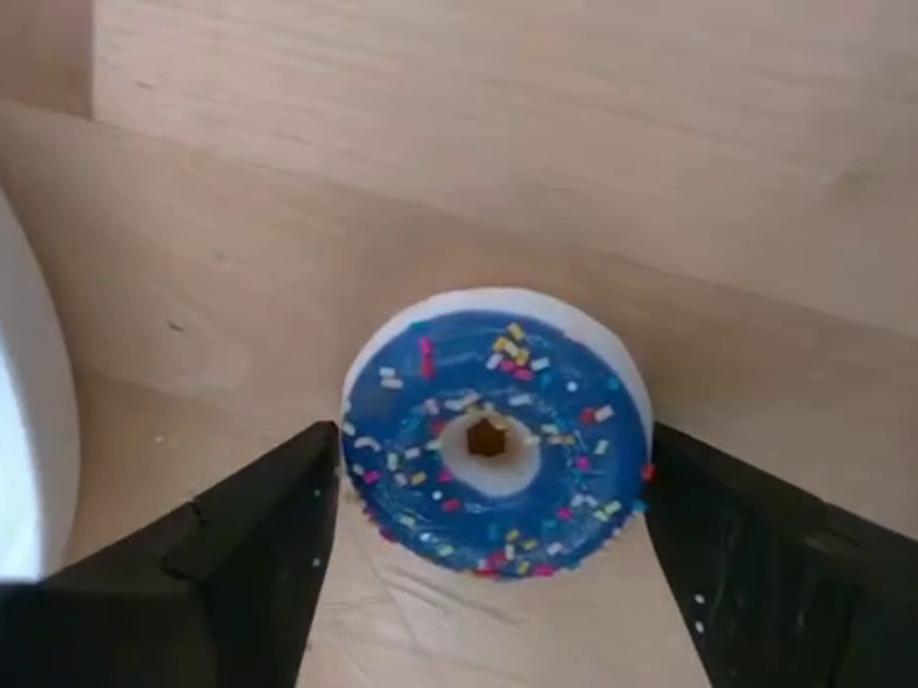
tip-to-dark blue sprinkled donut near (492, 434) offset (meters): 0.00 to the left, 0.01 up, 0.01 back
